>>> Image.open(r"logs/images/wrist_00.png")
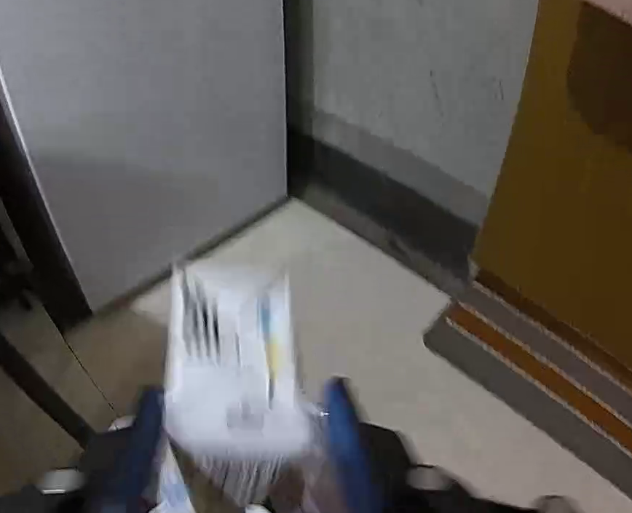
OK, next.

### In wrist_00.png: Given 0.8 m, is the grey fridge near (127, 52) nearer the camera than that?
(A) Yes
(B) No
A

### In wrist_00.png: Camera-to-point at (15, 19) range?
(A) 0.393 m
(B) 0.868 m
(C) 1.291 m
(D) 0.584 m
A

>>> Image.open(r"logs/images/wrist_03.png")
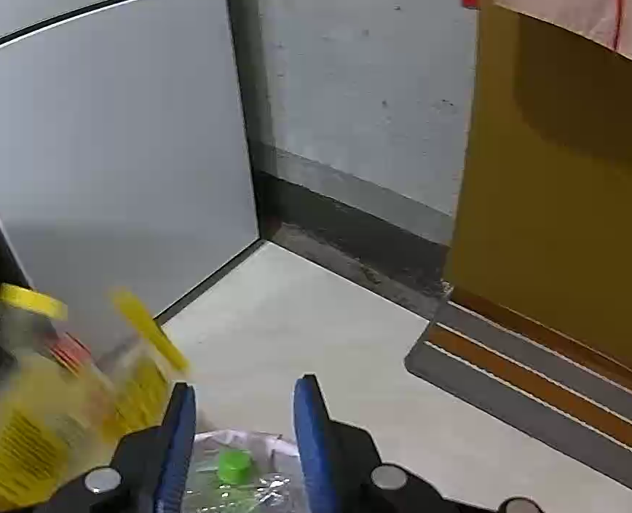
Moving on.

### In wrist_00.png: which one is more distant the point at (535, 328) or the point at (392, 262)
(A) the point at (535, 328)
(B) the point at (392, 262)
B

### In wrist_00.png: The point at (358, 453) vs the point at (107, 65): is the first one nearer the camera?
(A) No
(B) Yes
B

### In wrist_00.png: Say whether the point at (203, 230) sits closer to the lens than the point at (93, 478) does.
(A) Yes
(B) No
B

